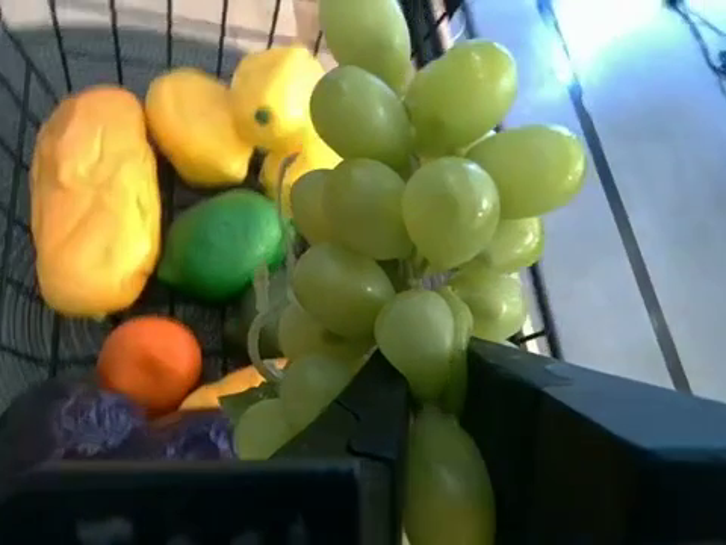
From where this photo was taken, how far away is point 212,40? Depth: 0.33 m.
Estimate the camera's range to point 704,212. 1.96 m.
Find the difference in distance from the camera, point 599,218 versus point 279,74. Close to 1.48 m.
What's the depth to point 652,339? The camera is 1.60 m from point 652,339.
